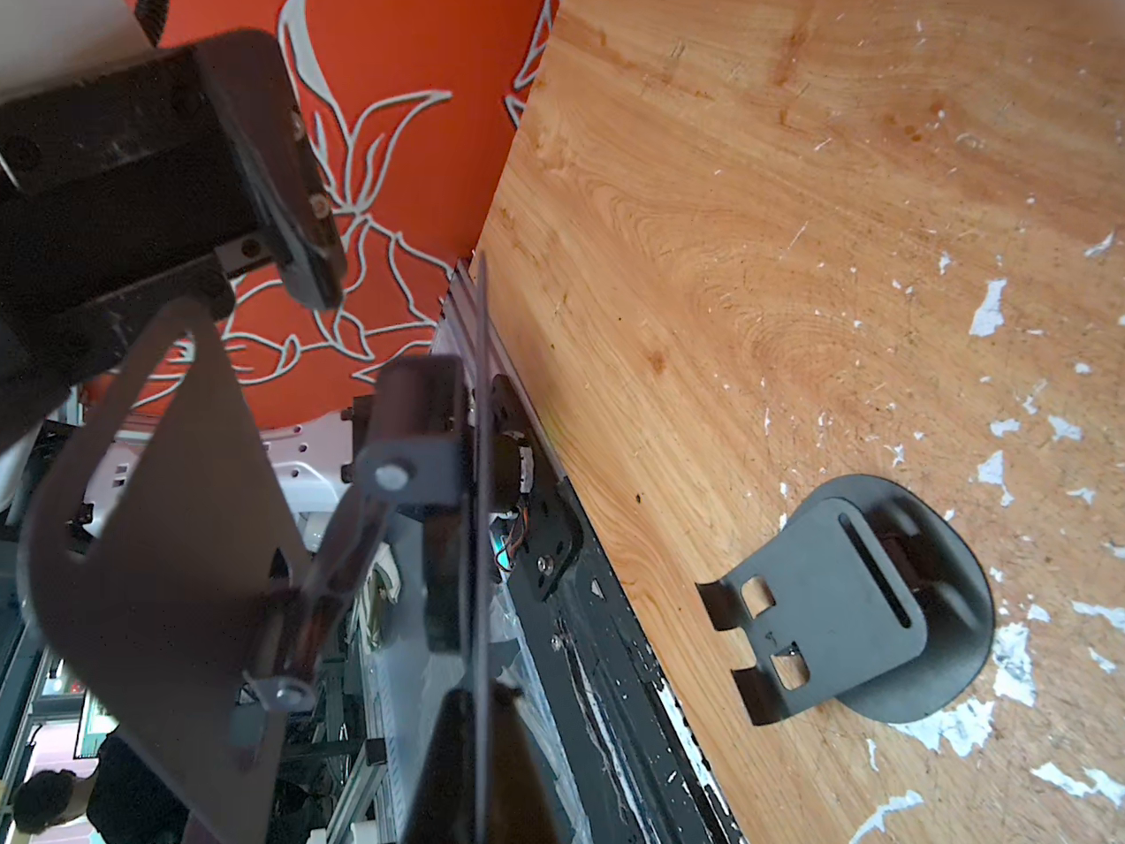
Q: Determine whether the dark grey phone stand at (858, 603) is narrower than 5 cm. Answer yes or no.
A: no
